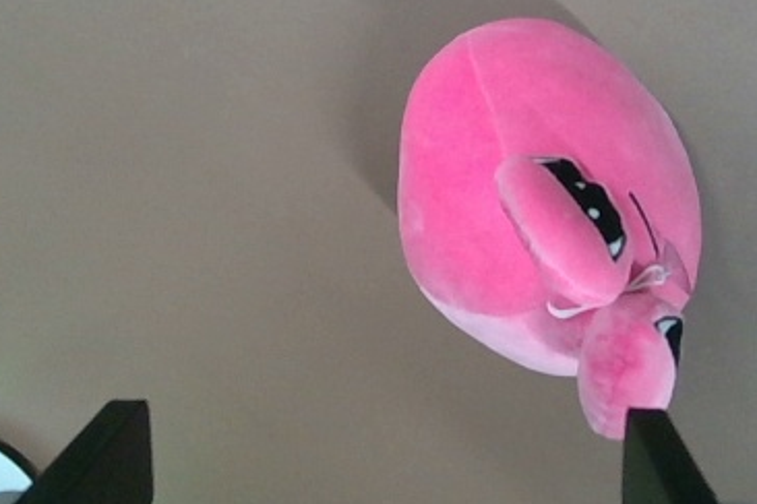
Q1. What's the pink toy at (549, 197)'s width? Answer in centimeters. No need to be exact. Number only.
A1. 16

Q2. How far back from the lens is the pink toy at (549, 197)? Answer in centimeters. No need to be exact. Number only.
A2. 28

